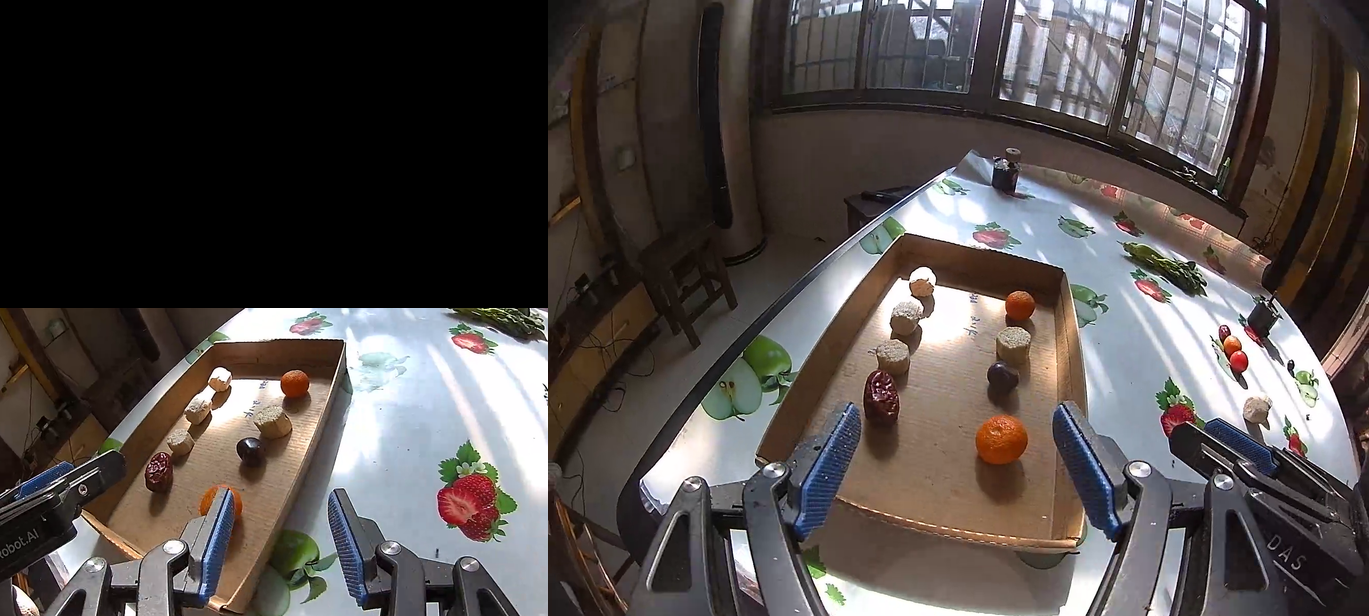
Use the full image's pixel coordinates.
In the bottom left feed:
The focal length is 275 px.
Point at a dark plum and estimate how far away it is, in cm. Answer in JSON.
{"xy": [250, 451], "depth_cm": 24.3}
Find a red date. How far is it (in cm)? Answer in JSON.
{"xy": [159, 471], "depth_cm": 25.0}
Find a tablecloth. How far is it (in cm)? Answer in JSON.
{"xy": [417, 401], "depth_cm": 25.9}
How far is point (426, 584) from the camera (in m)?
0.063
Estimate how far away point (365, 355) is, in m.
0.338
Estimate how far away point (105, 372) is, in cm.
164.4
